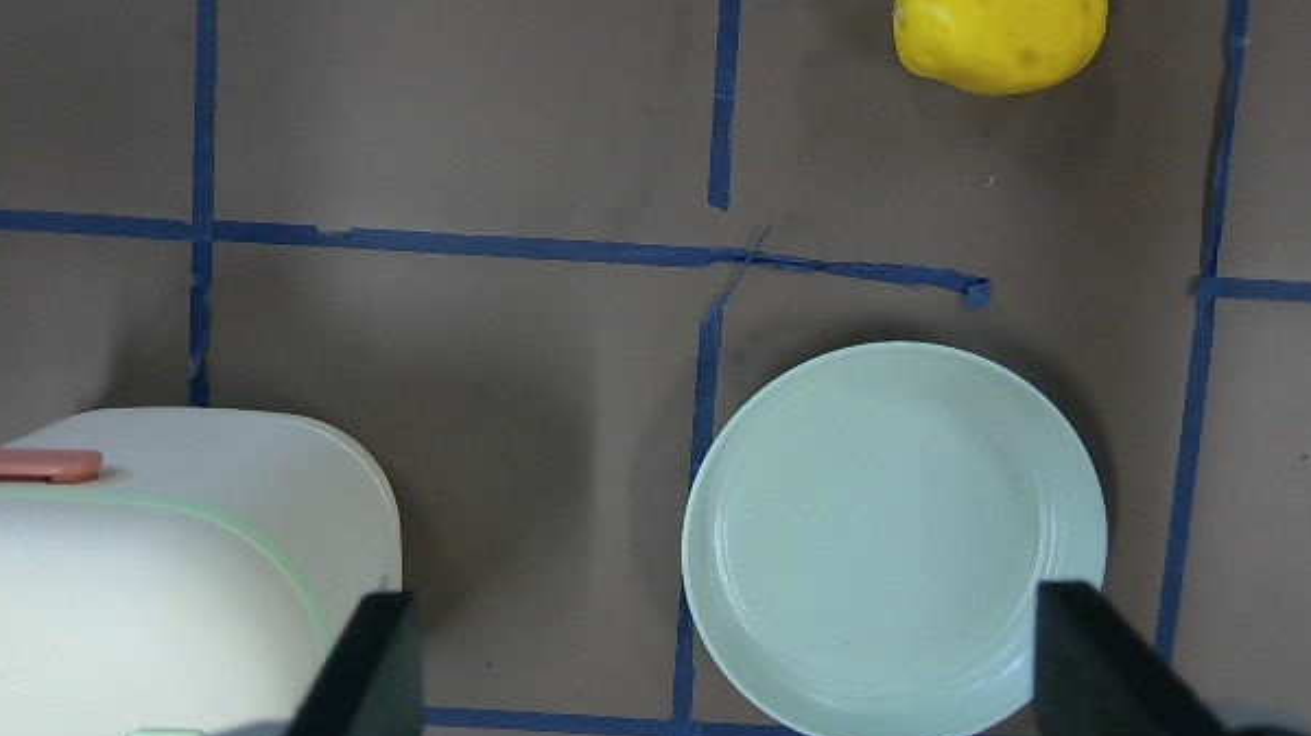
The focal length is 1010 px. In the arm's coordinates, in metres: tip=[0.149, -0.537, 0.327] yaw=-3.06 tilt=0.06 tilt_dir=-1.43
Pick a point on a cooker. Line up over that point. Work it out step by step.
Cooker: pixel (162, 595)
Going straight down, the gripper lands at: (675, 339)
Gap right in the picture ≈ -0.162 m
Gap up in the picture ≈ -0.052 m
Picture right, in the arm's axes = (cos(yaw), sin(yaw)) = (cos(-3.06), sin(-3.06)) = (-0.997, -0.082)
Picture up, in the arm's axes = (-sin(yaw), cos(yaw)) = (0.082, -0.997)
Move = gap right × picture right + gap up × picture up = -0.162 × (-0.997, -0.082) + (-0.052) × (0.082, -0.997) = (0.157, 0.065) m
Goal = tip + move = (0.149, -0.537) + (0.157, 0.065) = (0.306, -0.472) m
Length of the move = √(0.157² + 0.065²) = 0.170 m
Lined up to begin with (within 0.02 m)? 0.170 ≥ 0.02, so no
